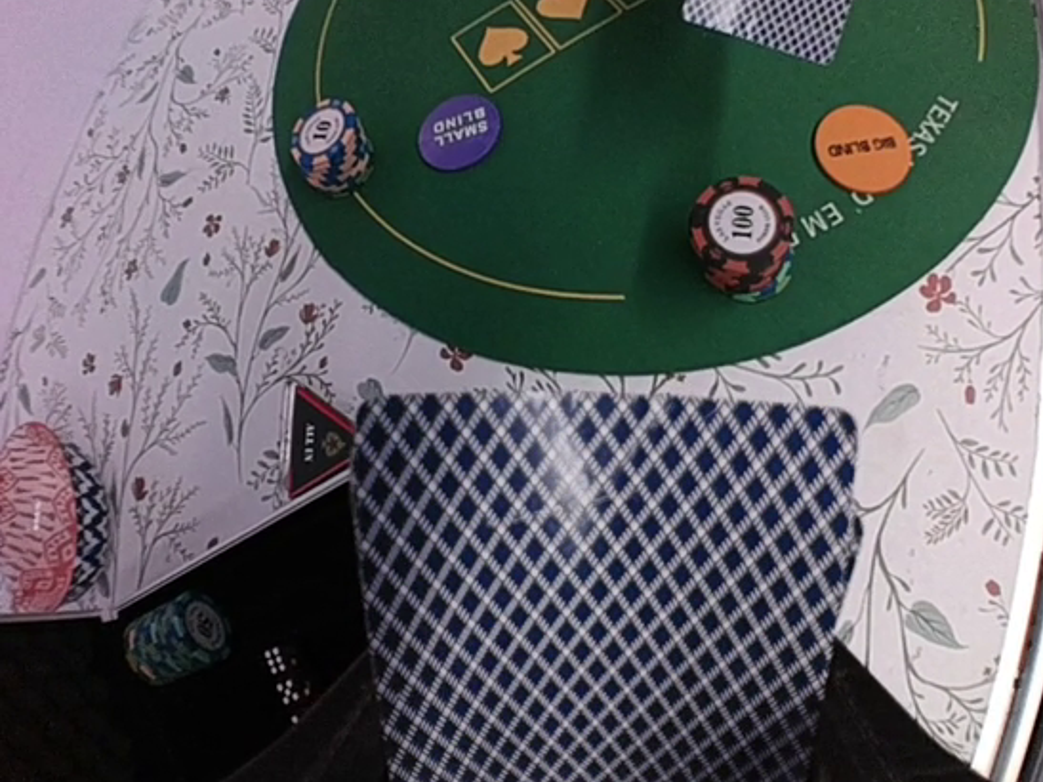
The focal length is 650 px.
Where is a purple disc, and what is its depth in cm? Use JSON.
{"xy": [460, 132], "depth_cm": 32.9}
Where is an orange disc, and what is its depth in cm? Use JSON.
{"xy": [862, 147], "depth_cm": 28.9}
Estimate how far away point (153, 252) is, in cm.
36.4
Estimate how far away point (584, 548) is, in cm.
7.0
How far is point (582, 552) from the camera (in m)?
0.07
